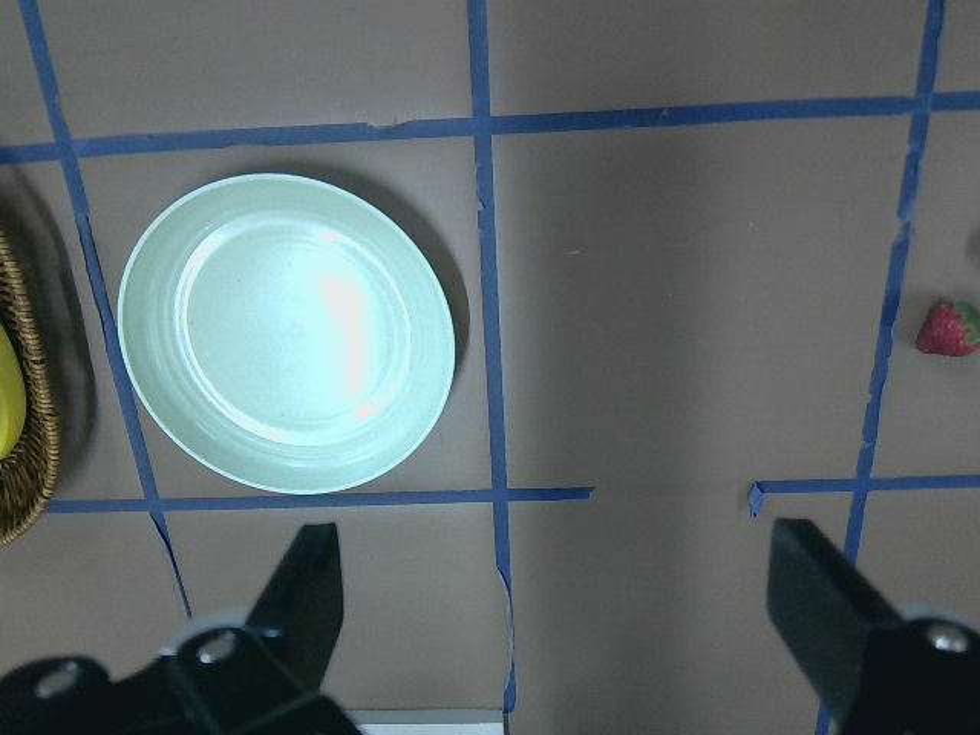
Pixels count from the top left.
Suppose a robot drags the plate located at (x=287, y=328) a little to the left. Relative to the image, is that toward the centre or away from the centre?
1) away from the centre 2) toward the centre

1) away from the centre

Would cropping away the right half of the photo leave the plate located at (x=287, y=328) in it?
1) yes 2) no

1) yes

